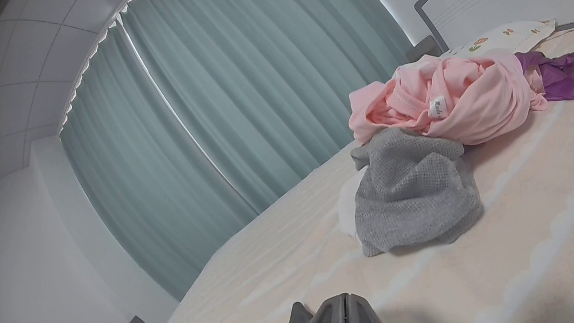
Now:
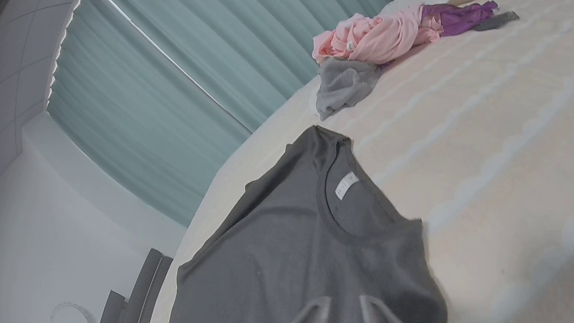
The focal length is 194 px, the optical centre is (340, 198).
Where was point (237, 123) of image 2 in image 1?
[241, 200]
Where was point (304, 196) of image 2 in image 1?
out of view
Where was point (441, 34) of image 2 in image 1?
[547, 98]
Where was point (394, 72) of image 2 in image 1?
[511, 165]
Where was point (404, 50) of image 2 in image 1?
[518, 123]
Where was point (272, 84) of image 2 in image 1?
[285, 161]
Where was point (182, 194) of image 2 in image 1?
[177, 265]
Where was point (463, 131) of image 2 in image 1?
out of view
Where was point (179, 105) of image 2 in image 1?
[184, 171]
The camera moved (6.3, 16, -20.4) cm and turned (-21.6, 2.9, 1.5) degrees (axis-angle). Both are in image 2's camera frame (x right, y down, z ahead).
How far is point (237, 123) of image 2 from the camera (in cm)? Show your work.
Match in image 1: (241, 200)
Lens distortion: too large to triangulate
Estimated depth ≈ 146.2 cm
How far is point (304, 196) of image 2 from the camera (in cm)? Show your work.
Match in image 1: out of view, so can't triangulate
Estimated depth ≈ 26.3 cm
